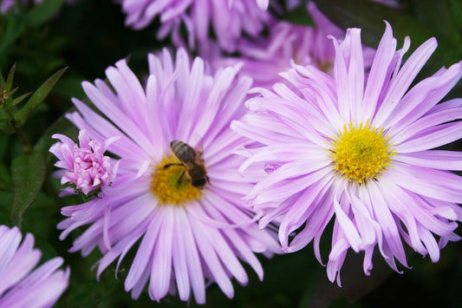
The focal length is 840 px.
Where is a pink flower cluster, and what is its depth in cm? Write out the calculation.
Pixel: (84, 162)
Edges: (52, 136), (111, 181)
Size in pixels = √((111 − 52)² + (181 − 136)²) = 74 px
Physical size ≈ 1.6 cm
Distance = focal length × physical size ÷ size in pixels = 840 × 1.6 ÷ 74 = 18.2 cm
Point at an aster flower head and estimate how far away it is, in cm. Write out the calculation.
Pixel: (171, 180)
Edges: (153, 55), (186, 299)
Size in pixels = √((186 − 153)² + (299 − 55)²) = 246 px
Physical size ≈ 6.1 cm
Distance = focal length × physical size ÷ size in pixels = 840 × 6.1 ÷ 246 = 20.8 cm
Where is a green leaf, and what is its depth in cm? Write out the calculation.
Pixel: (26, 183)
Edges: (16, 225), (34, 152)
Size in pixels = √((34 − 16)² + (225 − 152)²) = 75 px
Physical size ≈ 1.7 cm
Distance = focal length × physical size ÷ size in pixels = 840 × 1.7 ÷ 75 = 19.0 cm
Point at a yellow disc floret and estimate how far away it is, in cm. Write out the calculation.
Pixel: (361, 153)
Edges: (332, 159), (389, 146)
Size in pixels = √((389 − 332)² + (159 − 146)²) = 58 px
Physical size ≈ 1.4 cm
Distance = focal length × physical size ÷ size in pixels = 840 × 1.4 ÷ 58 = 20.3 cm
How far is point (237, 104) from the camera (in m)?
0.210
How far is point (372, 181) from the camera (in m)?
0.199
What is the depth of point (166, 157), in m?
0.221
